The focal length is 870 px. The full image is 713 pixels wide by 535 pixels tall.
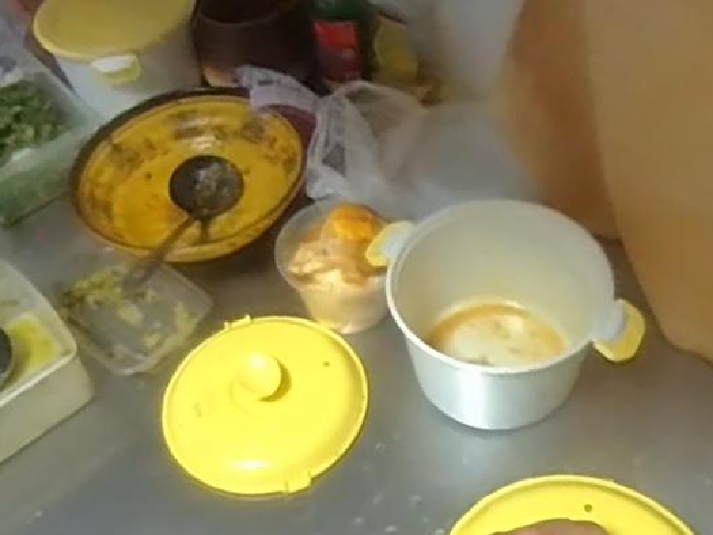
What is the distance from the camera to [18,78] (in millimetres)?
1124

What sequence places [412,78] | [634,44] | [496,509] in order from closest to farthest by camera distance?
[496,509], [634,44], [412,78]

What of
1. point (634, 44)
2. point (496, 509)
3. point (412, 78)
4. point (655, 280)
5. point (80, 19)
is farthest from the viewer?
point (80, 19)

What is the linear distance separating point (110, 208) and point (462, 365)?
417 millimetres

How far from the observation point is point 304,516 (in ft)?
2.32

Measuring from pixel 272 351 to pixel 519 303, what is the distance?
0.23m

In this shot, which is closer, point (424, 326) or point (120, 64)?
point (424, 326)

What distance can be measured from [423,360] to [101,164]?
430 millimetres

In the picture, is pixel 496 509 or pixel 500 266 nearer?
pixel 496 509

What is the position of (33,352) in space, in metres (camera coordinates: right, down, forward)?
(-0.316, 0.083, 0.866)

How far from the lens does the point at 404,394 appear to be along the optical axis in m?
0.80

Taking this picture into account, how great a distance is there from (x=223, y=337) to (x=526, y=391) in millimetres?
292

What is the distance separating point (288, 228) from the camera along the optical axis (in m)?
0.84

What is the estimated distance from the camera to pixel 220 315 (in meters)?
0.84

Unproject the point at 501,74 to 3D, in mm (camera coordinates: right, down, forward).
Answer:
(132, -176, 792)

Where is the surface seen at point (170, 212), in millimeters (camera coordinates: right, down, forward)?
(-202, -60, 957)

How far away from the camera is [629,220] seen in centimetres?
77.2

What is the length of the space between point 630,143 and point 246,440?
414mm

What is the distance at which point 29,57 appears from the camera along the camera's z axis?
1.13 metres

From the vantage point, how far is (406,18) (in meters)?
0.93

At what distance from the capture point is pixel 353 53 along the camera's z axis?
99.3 centimetres

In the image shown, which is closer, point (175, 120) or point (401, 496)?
point (401, 496)

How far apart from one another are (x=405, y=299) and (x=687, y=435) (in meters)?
0.27
